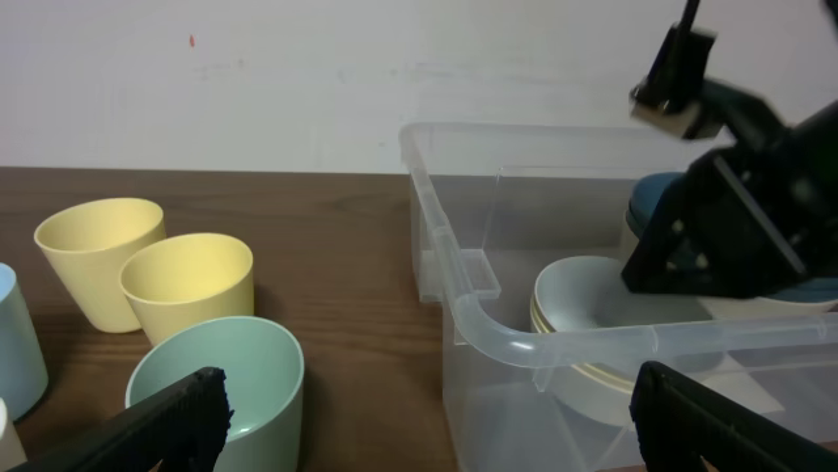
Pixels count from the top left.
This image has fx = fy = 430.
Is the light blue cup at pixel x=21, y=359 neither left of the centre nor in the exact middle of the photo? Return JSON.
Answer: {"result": "no"}
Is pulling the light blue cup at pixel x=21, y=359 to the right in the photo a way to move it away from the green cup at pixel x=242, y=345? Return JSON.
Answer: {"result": "no"}
